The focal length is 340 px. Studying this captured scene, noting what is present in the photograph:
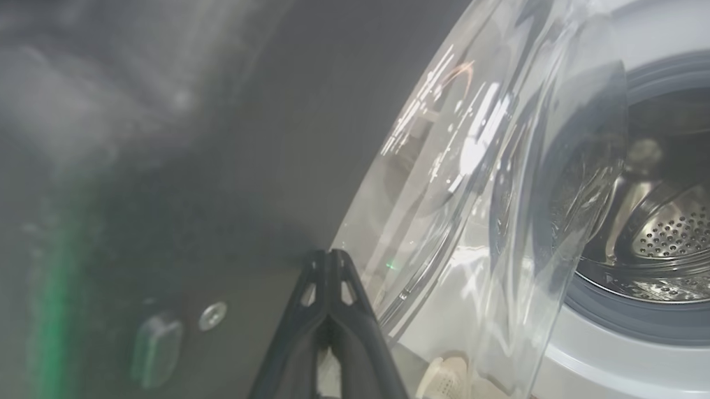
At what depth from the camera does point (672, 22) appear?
1.015ft

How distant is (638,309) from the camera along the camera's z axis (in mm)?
426

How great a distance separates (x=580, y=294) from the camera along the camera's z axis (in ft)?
1.489

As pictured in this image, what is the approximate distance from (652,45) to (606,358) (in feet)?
1.227

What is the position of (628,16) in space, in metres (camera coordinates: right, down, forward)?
(0.259, -0.173, 0.325)

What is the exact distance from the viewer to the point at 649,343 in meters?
0.419

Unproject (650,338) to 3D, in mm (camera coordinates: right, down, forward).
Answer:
(355, 167, 418)

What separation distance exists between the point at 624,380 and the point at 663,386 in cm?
4.0

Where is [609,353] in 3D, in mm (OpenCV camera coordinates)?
(325, 196, 445)

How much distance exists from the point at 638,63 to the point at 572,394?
42.4cm

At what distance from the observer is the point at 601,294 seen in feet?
1.451

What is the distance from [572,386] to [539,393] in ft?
0.157

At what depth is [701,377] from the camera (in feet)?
1.293

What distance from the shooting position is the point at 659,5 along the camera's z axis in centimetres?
31.1

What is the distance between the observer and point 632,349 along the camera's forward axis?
0.430 m

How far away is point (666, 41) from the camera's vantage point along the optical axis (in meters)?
0.316
